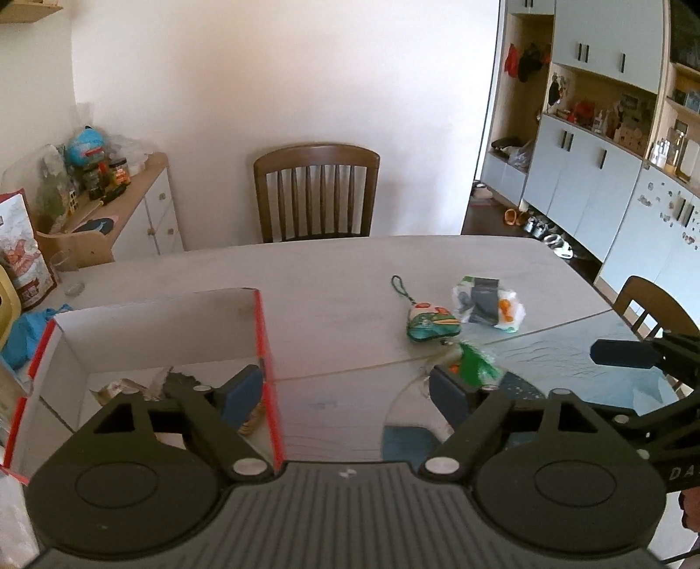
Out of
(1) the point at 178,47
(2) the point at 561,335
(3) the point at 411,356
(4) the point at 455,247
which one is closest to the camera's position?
(3) the point at 411,356

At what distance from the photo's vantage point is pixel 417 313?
419 mm

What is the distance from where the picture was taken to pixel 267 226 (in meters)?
1.131

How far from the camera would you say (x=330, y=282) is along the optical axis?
1.689 ft

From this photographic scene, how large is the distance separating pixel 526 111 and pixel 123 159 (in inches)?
121.43

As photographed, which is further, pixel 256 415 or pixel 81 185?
pixel 81 185

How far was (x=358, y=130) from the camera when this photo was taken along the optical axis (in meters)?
1.097

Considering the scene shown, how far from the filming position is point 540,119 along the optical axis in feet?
6.391

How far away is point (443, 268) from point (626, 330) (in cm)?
39.8

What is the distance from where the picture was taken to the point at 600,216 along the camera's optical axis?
65.07 inches

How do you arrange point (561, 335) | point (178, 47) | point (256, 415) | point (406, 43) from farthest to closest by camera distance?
point (406, 43) → point (178, 47) → point (561, 335) → point (256, 415)

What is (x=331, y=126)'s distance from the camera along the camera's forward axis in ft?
3.490

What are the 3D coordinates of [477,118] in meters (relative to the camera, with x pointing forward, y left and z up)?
(1.156, -0.545, 0.724)

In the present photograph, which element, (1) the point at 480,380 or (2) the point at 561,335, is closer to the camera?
(1) the point at 480,380

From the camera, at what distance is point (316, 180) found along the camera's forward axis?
1.133 m

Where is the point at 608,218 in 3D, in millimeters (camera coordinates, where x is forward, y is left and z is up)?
(1589, -1704, 481)

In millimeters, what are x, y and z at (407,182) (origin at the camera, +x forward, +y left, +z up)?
(1286, -247, 451)

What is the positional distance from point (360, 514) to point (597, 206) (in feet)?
7.875

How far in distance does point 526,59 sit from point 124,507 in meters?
3.343

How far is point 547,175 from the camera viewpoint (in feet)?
6.734

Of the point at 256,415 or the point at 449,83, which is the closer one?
the point at 256,415

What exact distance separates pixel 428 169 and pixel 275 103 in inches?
26.45

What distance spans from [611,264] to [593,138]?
2.819ft
